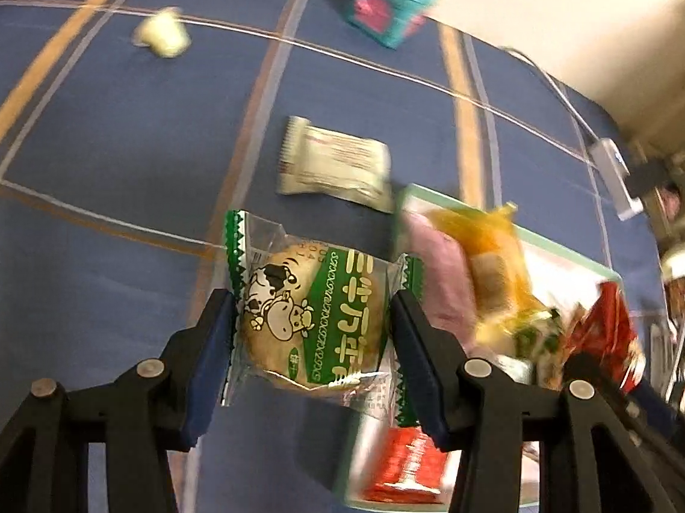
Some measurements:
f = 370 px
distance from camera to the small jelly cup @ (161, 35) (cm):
28.6
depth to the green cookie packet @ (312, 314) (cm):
10.8
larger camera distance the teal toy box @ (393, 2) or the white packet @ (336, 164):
teal toy box
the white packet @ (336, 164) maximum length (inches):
3.7
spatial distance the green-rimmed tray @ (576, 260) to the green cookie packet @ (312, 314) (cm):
32.6
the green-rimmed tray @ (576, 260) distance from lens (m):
0.295
